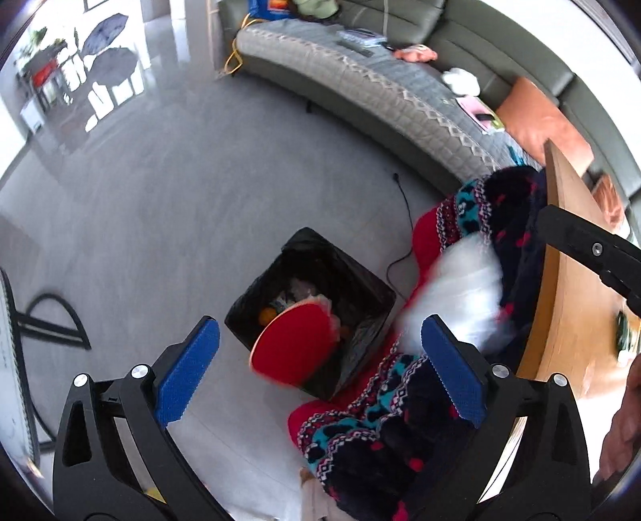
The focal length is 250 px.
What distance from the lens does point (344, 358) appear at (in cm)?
57.8

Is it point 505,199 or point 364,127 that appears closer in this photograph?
point 505,199

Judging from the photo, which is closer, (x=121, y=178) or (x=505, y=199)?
(x=505, y=199)

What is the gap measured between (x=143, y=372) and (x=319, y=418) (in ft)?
1.633

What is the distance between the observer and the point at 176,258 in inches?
30.23

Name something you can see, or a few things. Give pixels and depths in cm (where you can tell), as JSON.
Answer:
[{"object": "black cable", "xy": [406, 200]}, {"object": "red paddle", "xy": [293, 341]}, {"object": "black-lined trash bin", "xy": [363, 283], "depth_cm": 61.3}, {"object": "bag", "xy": [457, 297]}, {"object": "green snack packet", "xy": [621, 333]}, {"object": "wooden table", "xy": [561, 281]}]

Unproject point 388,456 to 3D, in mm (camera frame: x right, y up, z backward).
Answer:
(86, -259, -236)

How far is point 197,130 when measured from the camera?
0.998 metres

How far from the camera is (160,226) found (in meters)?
0.799

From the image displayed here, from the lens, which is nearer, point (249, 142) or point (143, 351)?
point (143, 351)

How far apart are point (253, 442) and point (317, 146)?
118.1 cm

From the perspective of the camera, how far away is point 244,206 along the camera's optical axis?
0.882 m

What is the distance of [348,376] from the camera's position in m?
0.527

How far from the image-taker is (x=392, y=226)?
95.0 cm

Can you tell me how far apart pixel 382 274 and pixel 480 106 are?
83.8 centimetres

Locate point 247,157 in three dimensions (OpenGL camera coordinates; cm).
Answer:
(-32.0, 43.0, -97.1)

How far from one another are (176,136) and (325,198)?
0.824m

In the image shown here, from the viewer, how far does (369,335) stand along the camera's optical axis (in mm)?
571
